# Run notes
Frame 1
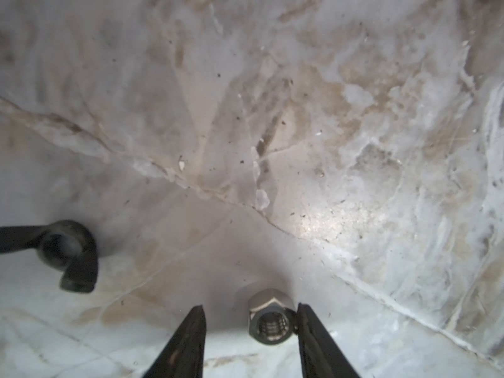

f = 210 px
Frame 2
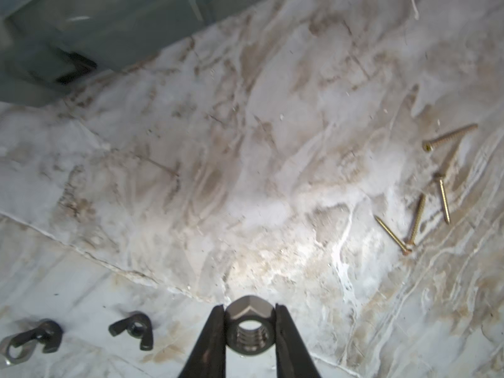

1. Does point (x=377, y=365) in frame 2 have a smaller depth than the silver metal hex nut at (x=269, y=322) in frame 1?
no
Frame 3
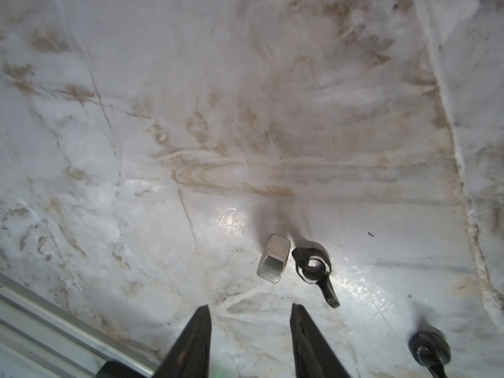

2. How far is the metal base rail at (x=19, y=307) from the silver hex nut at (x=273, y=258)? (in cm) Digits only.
24.7
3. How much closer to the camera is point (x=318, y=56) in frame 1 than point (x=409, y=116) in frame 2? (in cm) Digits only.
7.7
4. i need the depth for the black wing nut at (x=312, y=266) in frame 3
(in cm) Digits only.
12.7
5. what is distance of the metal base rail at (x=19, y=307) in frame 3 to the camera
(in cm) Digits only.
19.0
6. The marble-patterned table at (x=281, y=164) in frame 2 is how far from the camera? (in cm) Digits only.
16.7
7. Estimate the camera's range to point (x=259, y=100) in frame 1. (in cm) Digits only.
8.4
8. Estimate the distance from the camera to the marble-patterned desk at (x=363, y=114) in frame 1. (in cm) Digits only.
8.6
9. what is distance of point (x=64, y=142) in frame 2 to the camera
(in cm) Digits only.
17.1
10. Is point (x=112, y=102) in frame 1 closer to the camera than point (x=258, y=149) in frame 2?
yes
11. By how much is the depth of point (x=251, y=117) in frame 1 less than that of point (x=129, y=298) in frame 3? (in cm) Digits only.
8.0
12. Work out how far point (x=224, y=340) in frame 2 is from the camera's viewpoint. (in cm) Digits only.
7.9
